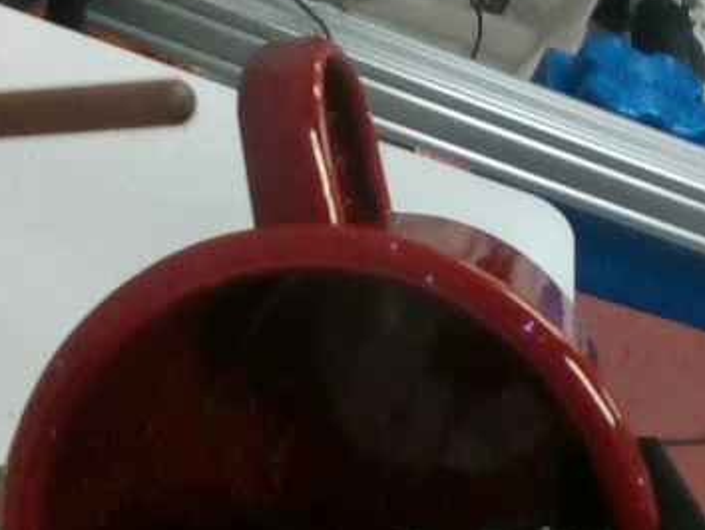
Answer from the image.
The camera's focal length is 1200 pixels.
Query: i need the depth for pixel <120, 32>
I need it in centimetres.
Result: Its depth is about 88.9cm.
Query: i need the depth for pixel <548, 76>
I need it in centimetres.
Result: Depth: 106.9cm.
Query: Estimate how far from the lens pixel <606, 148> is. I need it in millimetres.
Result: Maybe 925mm.
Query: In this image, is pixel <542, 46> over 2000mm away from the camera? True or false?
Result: false
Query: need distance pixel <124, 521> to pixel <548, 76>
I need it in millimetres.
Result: About 927mm, straight-line.
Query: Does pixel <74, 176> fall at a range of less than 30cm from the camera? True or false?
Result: false
